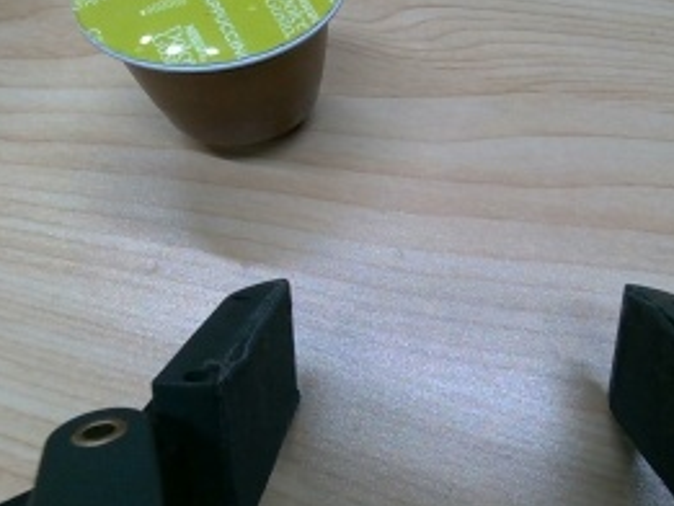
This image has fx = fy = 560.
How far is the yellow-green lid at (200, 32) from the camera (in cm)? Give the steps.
Physical size: about 4.2 cm
Edges: (86, 32), (313, 32)
Apparent size = 313 - 86 = 227 px
Depth = focal length * physical size / apparent size = 560 * 4.2 / 227 = 10.4 cm
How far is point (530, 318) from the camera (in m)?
0.116
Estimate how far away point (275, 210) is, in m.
0.128
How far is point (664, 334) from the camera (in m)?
0.080
